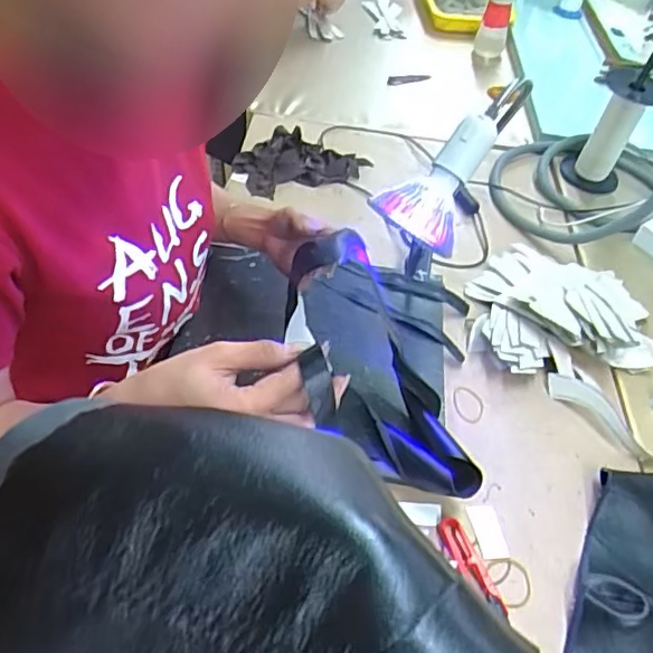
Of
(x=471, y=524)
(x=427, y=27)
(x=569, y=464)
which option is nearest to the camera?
(x=471, y=524)

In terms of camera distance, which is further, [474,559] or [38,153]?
[474,559]

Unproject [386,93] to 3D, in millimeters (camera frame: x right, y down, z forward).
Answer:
(116, -450, 1222)

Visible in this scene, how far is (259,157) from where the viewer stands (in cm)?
96.5

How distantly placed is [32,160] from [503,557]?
527 mm

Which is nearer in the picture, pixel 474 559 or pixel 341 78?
pixel 474 559

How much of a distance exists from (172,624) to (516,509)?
59.0cm

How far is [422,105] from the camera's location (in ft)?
4.018

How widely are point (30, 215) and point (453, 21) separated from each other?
123.1 cm

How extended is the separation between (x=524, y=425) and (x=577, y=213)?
1.368 feet

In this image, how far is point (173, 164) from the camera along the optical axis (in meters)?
0.573

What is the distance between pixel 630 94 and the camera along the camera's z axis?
95.4 cm

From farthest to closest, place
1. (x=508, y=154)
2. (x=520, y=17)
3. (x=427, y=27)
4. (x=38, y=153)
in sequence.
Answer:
(x=520, y=17)
(x=427, y=27)
(x=508, y=154)
(x=38, y=153)

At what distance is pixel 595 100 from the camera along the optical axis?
4.427ft

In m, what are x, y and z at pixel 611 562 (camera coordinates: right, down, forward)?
(0.269, 0.223, 0.597)

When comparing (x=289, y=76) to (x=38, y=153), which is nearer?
(x=38, y=153)

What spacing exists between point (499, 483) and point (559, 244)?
0.405 meters

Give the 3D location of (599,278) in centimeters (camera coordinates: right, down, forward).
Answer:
(36.5, -6.4, 84.5)

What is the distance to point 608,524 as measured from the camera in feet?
2.007

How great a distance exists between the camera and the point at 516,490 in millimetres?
649

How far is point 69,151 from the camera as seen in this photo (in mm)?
478

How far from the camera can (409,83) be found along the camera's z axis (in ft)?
4.101

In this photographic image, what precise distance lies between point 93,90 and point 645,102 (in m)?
0.819
